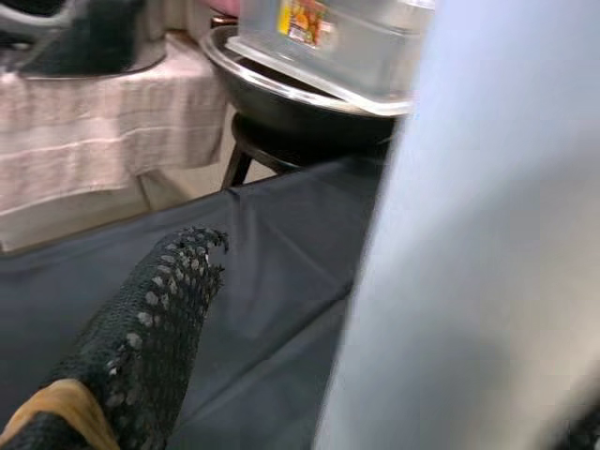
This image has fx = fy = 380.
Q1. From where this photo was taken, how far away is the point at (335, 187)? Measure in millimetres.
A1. 478 millimetres

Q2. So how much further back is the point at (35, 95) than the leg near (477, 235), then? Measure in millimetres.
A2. 477 millimetres

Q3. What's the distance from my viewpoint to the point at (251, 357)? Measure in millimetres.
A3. 272 millimetres

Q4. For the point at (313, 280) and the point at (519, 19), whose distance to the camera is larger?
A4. The point at (313, 280)

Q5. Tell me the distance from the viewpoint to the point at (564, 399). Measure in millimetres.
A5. 62 millimetres

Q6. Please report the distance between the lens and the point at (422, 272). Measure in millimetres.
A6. 67 millimetres

